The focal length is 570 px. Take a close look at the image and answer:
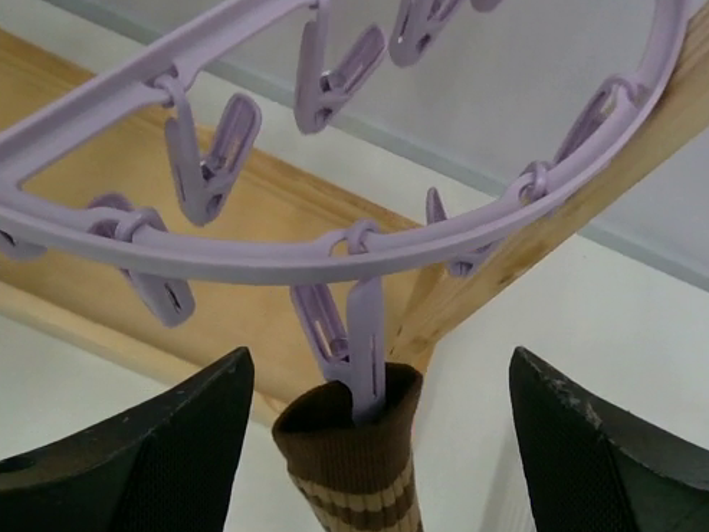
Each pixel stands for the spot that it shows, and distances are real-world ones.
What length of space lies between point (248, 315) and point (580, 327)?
1.215 feet

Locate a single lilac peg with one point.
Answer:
[351, 340]

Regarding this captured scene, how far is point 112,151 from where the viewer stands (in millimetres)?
589

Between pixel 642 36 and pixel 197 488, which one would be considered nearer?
pixel 197 488

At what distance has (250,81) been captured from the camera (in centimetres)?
67.4

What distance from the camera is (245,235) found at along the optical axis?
0.583 metres

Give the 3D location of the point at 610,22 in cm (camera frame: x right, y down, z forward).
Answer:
(22.2, -21.1, 47.5)

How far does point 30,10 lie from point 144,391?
450mm

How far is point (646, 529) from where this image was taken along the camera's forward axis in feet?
0.226

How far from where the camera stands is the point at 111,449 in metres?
0.084

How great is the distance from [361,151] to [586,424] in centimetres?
59.5

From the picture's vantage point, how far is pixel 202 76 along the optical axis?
65.9 centimetres

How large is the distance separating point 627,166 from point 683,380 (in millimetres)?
520

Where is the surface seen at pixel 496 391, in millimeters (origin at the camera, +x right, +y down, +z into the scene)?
(149, 131, 577)

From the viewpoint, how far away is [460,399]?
0.566m

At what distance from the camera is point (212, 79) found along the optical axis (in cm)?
66.1

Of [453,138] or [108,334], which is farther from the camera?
[453,138]

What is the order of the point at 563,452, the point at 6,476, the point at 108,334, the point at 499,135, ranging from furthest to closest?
the point at 499,135 → the point at 108,334 → the point at 563,452 → the point at 6,476

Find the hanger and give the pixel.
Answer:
(265, 265)
